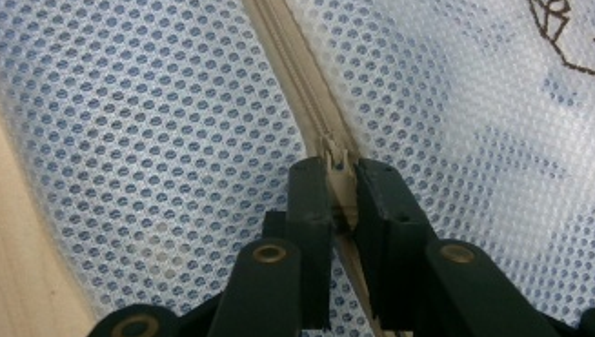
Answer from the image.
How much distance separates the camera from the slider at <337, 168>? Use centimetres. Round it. 10 centimetres or so.
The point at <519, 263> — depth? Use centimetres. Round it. Estimated at 12 centimetres.
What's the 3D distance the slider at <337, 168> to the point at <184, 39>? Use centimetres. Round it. Best guess: 5 centimetres.
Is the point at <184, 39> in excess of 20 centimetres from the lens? No.
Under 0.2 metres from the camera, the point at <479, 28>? Yes.
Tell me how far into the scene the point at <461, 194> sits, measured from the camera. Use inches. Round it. Looks like 5 inches.
